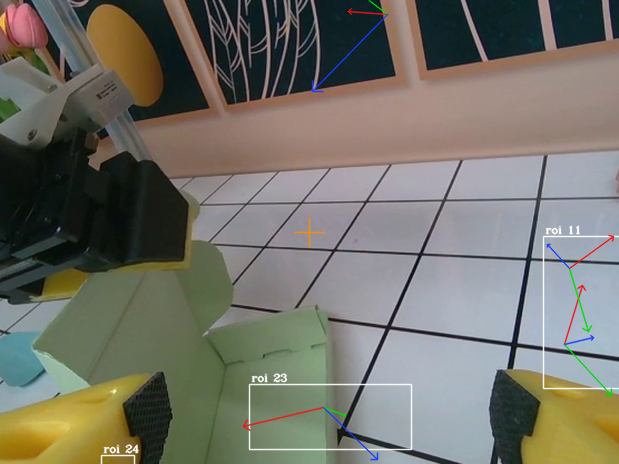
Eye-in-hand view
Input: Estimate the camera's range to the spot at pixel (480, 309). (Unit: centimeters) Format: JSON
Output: {"value_cm": 35.7}
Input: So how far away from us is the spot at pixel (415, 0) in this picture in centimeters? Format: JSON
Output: {"value_cm": 52.6}
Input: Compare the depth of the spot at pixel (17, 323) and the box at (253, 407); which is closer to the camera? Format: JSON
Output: {"value": "box at (253, 407)"}
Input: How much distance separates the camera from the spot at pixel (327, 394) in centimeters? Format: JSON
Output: {"value_cm": 31.6}
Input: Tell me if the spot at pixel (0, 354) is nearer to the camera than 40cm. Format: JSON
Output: {"value": false}
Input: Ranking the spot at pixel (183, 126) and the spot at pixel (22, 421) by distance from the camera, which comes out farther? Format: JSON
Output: {"value": "spot at pixel (183, 126)"}
